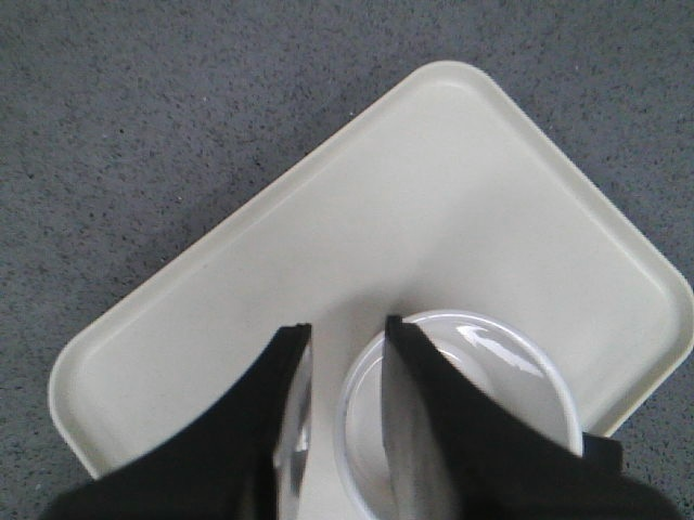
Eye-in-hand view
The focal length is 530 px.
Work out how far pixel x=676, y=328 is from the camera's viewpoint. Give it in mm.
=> ~301mm.
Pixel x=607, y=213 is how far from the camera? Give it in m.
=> ~0.312m.
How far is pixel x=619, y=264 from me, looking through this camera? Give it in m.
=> ~0.311m.
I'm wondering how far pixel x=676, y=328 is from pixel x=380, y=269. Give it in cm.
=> ~16.9cm.
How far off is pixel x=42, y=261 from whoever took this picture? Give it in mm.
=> ~301mm.
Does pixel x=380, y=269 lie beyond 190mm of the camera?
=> Yes.
